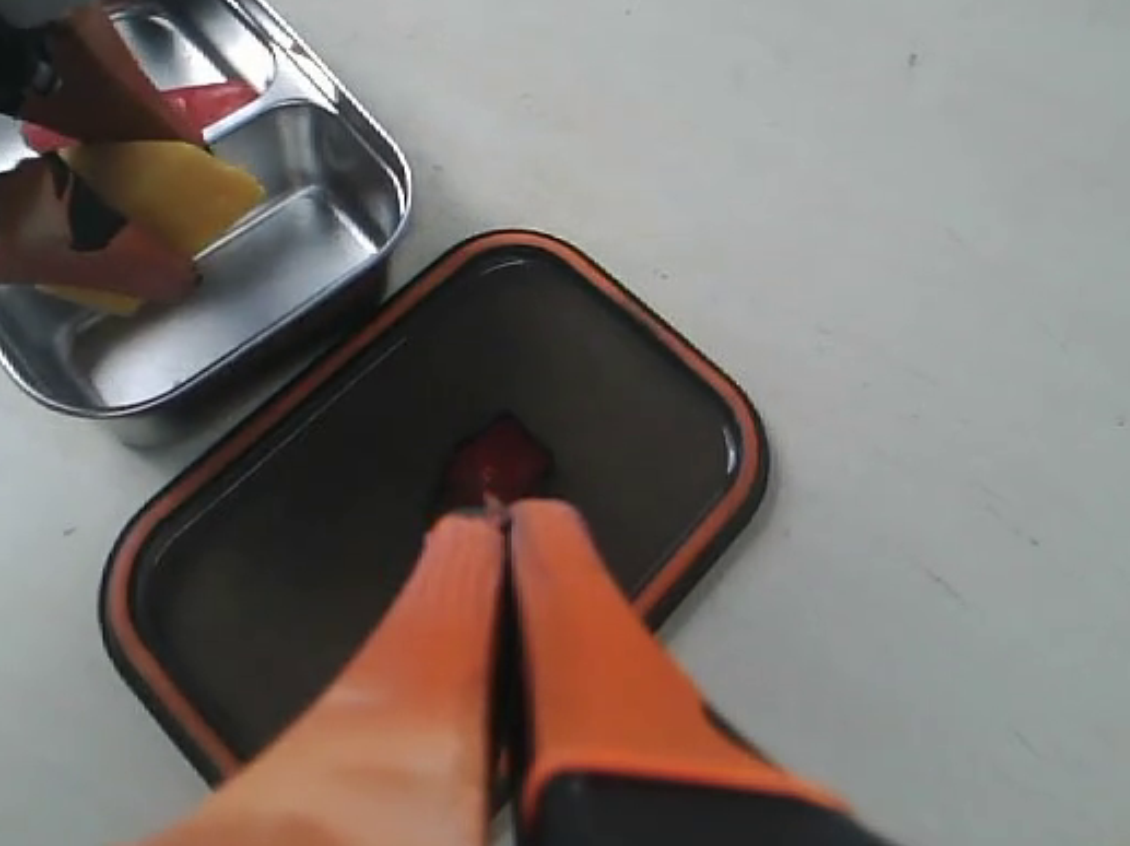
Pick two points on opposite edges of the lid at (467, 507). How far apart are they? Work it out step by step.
Real size ≈ 22.8 cm
Edge pixels: (180, 746), (676, 335)
Size in pixels = √((676 - 180)² + (746 - 335)²) = 644 px
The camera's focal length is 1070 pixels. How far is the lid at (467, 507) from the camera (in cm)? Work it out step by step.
Distance from the camera = focal length × real size / size in pixels = 1070 × 22.8 / 644 = 37.9 cm
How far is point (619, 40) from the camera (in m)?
0.506
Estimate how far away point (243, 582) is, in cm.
37.7
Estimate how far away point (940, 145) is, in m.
0.486
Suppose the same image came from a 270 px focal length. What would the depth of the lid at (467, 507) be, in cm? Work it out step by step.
Distance from the camera = focal length × real size / size in pixels = 270 × 22.8 / 644 = 9.6 cm
